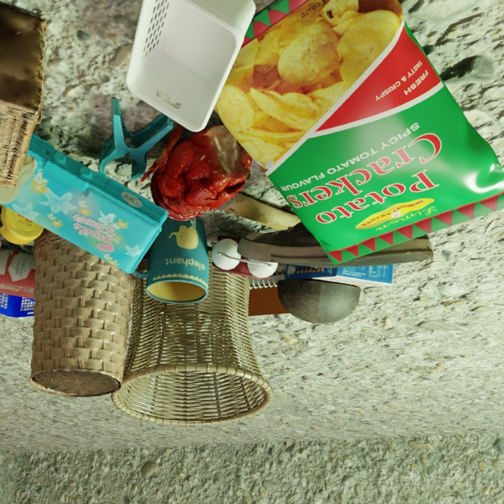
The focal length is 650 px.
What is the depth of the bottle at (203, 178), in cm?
68.3
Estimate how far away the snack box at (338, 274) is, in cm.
92.5
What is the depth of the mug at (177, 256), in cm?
85.7
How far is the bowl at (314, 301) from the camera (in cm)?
95.4
